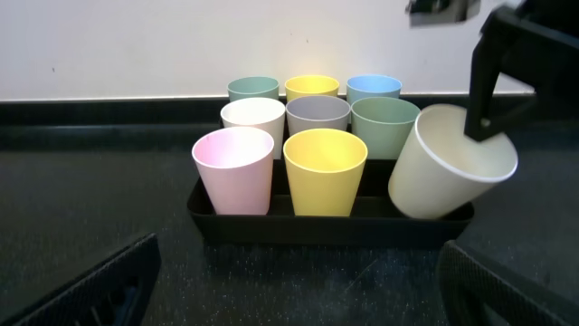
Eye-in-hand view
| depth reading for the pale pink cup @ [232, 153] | 30 cm |
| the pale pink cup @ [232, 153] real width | 7 cm |
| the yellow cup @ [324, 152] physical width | 6 cm |
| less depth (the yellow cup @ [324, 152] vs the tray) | the tray |
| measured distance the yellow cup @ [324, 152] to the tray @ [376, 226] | 9 cm |
